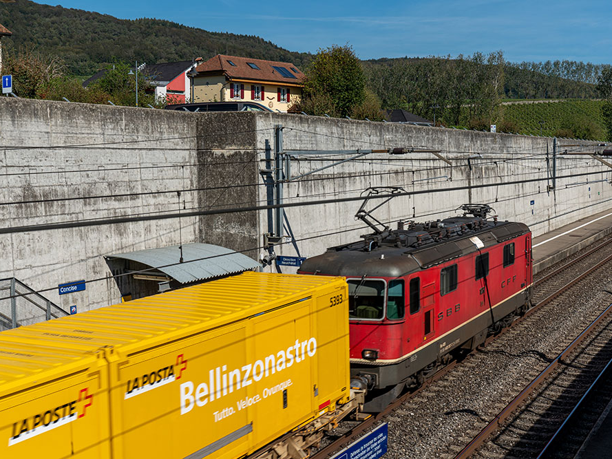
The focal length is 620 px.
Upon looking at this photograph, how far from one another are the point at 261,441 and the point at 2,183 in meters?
11.0

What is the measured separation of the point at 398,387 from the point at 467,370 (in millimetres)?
3514

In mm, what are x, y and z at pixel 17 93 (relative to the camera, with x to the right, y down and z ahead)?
(-10087, -4767, 21602)

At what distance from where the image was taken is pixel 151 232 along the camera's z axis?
19066 mm

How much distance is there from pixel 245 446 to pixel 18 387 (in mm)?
3409

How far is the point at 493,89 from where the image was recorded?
240ft

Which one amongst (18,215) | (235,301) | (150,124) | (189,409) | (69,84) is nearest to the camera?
(189,409)

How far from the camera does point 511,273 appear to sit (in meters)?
17.6

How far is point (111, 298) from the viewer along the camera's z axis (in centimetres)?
1816

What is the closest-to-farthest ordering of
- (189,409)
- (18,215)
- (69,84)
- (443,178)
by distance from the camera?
(189,409) → (18,215) → (69,84) → (443,178)

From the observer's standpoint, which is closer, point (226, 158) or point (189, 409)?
point (189, 409)

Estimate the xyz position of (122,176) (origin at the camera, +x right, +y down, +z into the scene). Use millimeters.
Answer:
(-5415, -1568, 18256)

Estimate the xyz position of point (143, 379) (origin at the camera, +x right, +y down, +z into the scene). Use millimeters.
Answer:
(-1657, 1531, 6296)

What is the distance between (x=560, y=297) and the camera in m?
23.0

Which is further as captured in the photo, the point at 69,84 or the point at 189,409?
the point at 69,84

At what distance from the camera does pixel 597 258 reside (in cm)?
3130

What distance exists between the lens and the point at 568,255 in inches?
1288

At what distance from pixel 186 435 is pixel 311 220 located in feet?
53.7

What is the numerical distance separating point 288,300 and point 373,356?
3.88 meters

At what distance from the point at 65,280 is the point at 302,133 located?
31.8ft

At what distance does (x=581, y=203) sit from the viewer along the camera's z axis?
4835cm

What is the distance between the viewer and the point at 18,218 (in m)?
15.9

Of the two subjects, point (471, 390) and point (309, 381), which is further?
point (471, 390)
